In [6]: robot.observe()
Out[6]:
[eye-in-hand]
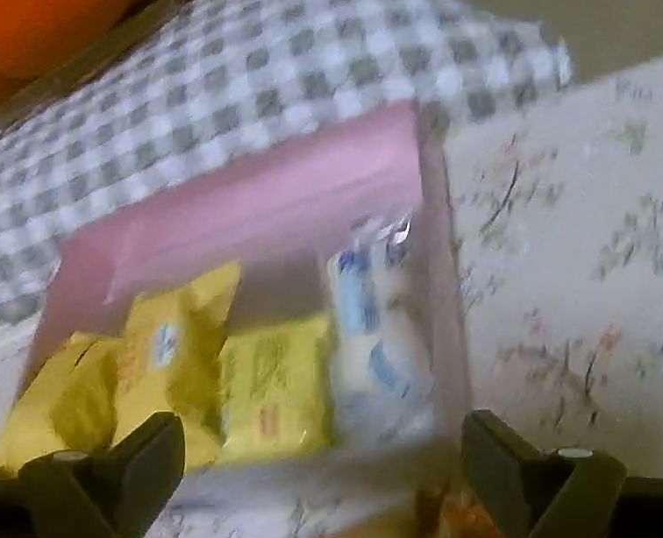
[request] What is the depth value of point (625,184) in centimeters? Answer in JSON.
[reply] {"value_cm": 30}
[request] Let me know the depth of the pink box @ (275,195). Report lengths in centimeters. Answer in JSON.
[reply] {"value_cm": 39}
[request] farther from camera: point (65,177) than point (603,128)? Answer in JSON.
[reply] {"value": true}
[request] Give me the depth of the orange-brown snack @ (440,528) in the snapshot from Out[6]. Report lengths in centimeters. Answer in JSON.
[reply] {"value_cm": 21}
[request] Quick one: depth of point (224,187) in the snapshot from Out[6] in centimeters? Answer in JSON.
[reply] {"value_cm": 40}
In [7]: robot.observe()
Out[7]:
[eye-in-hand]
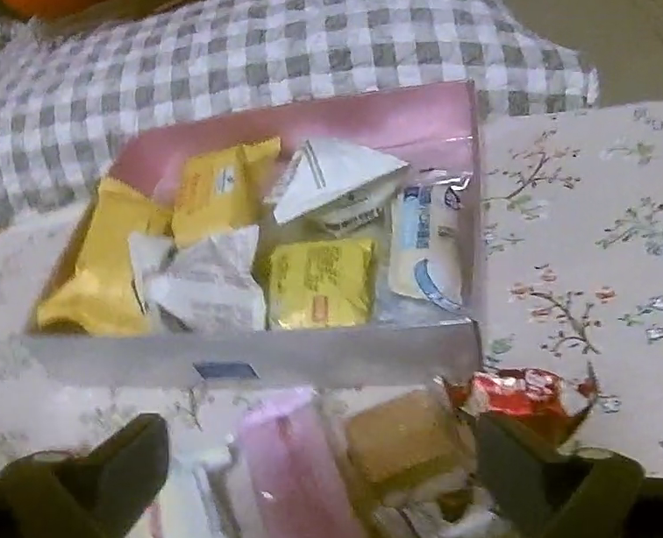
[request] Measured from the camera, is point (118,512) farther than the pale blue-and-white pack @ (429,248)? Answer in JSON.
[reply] {"value": false}
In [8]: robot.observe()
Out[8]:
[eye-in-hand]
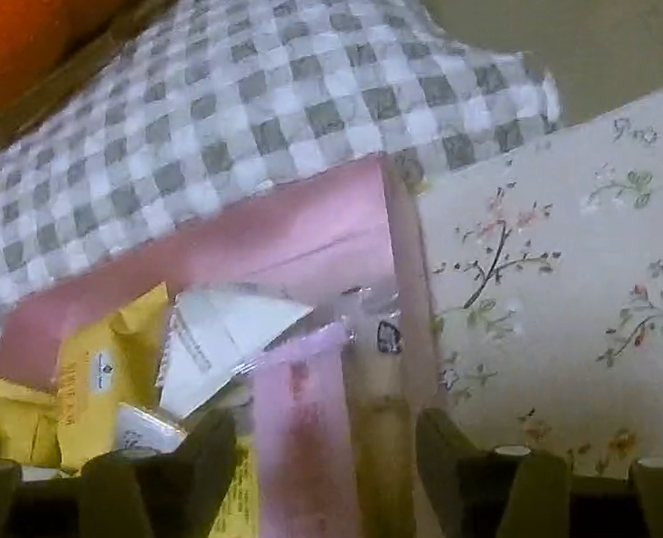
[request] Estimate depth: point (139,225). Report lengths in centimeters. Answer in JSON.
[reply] {"value_cm": 36}
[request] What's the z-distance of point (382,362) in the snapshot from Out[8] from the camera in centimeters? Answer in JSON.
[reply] {"value_cm": 26}
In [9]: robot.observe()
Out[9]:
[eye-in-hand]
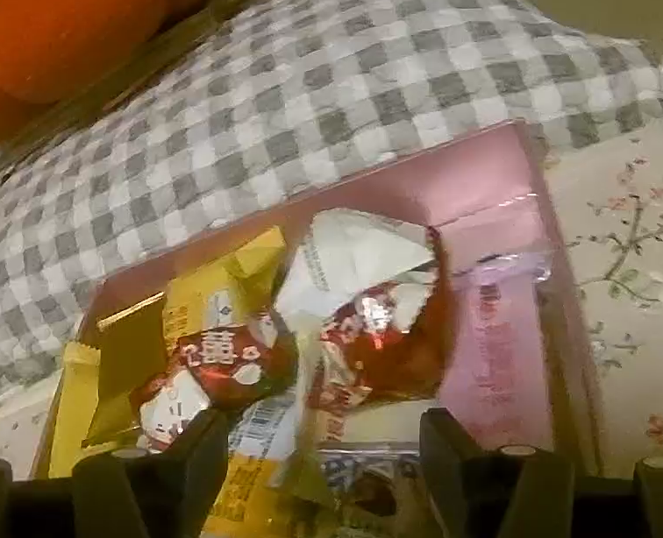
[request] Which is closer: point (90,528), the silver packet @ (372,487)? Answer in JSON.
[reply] {"value": "point (90,528)"}
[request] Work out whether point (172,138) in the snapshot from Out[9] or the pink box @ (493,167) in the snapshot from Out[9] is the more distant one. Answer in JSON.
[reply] {"value": "point (172,138) in the snapshot from Out[9]"}
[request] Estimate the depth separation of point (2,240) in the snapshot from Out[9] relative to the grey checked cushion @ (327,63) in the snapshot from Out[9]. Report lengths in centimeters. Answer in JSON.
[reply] {"value_cm": 6}
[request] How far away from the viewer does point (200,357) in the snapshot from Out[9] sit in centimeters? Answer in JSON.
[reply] {"value_cm": 24}
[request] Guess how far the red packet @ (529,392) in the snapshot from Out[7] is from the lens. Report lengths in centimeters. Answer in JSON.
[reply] {"value_cm": 25}
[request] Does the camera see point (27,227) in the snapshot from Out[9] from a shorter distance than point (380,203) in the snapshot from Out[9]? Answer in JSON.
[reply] {"value": false}
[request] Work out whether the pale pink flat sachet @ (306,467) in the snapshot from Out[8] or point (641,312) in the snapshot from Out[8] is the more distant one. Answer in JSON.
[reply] {"value": "point (641,312) in the snapshot from Out[8]"}
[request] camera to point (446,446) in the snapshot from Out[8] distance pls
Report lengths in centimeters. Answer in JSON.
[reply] {"value_cm": 11}
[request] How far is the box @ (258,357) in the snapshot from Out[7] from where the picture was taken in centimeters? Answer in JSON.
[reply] {"value_cm": 31}
